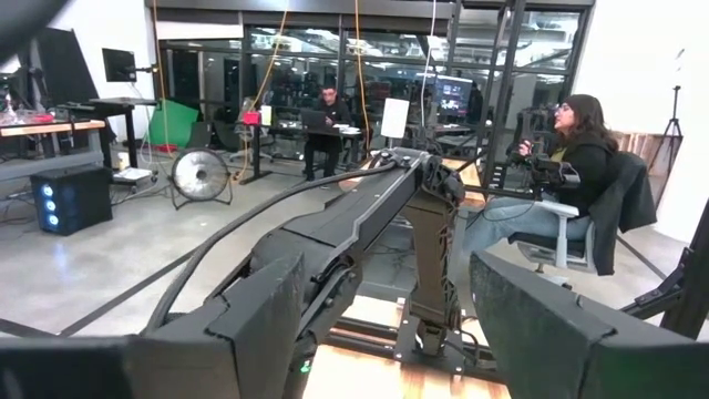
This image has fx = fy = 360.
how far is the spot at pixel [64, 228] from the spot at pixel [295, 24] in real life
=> 3.40 metres.
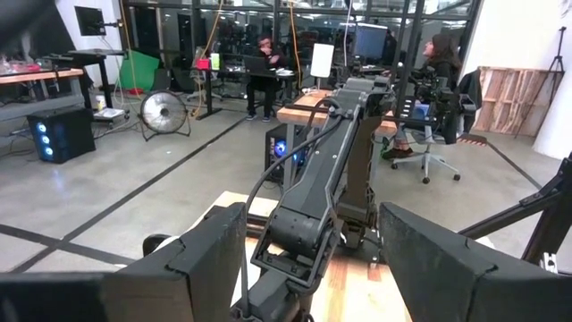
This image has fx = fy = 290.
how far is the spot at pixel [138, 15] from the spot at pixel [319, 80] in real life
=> 3.90 metres.
